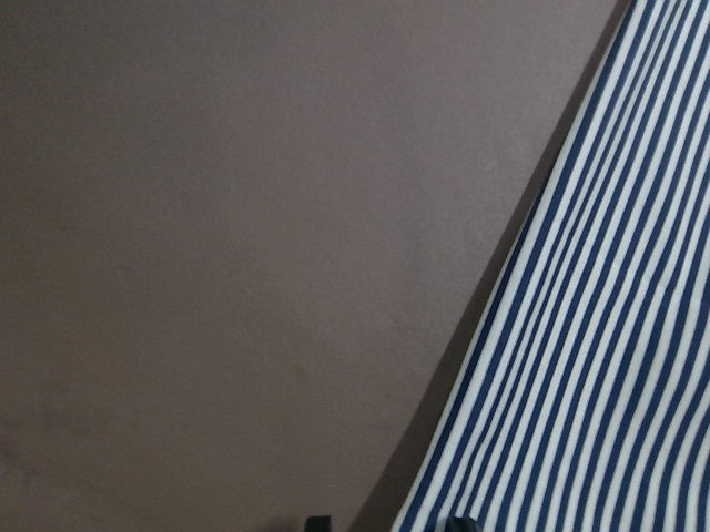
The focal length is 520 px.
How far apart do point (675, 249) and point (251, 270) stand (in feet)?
0.49

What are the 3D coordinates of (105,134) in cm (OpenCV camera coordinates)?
(-7.8, -4.2, 16.1)

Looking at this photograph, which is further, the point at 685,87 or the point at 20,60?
the point at 685,87

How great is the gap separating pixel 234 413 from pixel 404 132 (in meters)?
0.11

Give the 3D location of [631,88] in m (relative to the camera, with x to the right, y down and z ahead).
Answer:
(0.102, -0.067, 0.189)

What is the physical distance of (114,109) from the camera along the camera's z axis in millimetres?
162

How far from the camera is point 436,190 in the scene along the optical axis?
176mm

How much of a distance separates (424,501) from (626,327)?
0.299ft

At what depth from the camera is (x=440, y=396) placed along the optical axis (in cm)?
17.0

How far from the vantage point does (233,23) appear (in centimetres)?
17.1

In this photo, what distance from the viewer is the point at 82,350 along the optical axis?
0.15 meters

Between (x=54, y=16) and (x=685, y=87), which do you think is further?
(x=685, y=87)

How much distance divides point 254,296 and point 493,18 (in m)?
0.13

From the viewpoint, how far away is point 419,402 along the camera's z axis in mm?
169

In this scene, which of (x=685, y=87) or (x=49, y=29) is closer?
(x=49, y=29)

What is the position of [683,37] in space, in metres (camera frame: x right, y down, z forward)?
(0.124, -0.088, 0.194)

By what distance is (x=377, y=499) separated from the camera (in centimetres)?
16.4

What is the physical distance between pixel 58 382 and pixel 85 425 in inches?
0.59

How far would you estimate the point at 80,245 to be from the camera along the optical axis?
0.16m

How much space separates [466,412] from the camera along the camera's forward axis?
0.553 ft

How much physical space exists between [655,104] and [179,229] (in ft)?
0.57
